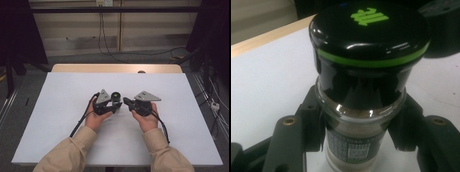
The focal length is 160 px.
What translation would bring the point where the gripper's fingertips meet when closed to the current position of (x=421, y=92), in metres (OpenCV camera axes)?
(0.083, 0.000, 0.069)

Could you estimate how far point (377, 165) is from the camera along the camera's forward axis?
12.3 cm

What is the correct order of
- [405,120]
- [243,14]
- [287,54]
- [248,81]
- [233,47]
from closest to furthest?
[405,120], [248,81], [287,54], [233,47], [243,14]

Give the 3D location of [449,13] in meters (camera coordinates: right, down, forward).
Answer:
(0.045, -0.032, 0.069)

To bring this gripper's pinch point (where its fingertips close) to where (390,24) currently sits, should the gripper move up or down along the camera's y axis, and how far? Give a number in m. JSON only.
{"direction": "up", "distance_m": 0.026}

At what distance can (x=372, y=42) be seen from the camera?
4.1 centimetres

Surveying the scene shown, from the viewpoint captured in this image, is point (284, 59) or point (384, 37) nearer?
point (384, 37)

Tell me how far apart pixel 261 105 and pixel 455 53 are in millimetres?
178

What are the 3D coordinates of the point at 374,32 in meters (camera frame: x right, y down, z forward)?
(0.008, -0.015, 0.044)

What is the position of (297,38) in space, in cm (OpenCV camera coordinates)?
(-9.4, -9.3, 29.9)

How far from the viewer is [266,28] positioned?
1.327 metres

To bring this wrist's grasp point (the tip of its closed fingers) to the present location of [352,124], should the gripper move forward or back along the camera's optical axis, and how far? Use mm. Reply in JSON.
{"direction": "back", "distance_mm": 54}

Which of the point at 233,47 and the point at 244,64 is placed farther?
the point at 233,47

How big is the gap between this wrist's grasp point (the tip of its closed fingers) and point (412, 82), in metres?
0.115

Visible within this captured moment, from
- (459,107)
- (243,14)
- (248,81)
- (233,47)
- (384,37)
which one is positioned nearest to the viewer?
(384,37)

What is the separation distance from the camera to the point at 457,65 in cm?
22.5

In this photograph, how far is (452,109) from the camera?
164 mm

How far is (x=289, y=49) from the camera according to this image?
0.268 m

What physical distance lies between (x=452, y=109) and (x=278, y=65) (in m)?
0.228

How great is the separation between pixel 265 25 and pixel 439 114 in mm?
1493

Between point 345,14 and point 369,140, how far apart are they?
0.052 m

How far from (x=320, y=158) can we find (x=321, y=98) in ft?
0.272

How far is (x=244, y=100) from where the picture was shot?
176 millimetres

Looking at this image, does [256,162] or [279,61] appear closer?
[256,162]

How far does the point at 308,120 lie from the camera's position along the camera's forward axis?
0.071m

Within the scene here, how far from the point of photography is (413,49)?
42mm

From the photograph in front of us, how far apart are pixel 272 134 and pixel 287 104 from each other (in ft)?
0.124
